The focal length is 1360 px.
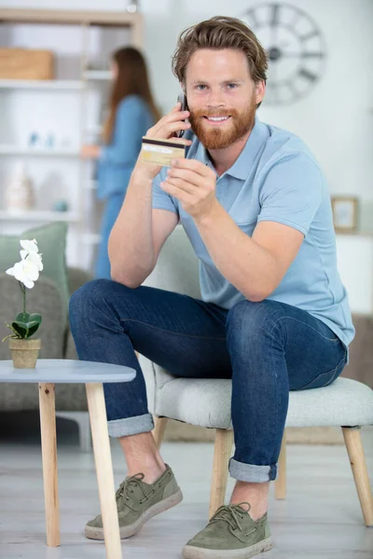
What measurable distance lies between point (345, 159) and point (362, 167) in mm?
124

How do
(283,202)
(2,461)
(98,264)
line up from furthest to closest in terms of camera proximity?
(98,264), (2,461), (283,202)

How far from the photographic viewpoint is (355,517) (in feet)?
10.1

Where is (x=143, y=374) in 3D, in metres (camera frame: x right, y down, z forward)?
(-0.09, 0.19, 2.75)

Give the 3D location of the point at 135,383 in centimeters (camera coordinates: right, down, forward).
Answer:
(-10, 20, 266)

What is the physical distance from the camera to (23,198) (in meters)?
9.07

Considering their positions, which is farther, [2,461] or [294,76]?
[294,76]

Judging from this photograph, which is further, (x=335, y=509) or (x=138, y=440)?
(x=335, y=509)

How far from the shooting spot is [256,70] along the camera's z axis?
2825mm

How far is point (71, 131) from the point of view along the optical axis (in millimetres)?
9429

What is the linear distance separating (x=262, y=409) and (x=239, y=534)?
23 centimetres

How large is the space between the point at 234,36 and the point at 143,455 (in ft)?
2.84

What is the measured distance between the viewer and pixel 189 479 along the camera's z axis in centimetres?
365

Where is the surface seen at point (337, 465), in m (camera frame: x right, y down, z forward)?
(0.45, 0.55, 4.02)

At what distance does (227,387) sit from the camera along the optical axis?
2718 millimetres

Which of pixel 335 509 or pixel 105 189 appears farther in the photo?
pixel 105 189

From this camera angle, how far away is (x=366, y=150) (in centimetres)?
915

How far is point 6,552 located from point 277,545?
539mm

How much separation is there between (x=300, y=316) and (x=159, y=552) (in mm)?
525

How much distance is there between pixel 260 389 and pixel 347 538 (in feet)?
1.79

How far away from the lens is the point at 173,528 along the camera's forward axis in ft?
9.43

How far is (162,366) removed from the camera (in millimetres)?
2960

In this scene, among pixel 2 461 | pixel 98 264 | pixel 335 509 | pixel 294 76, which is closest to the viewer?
pixel 335 509
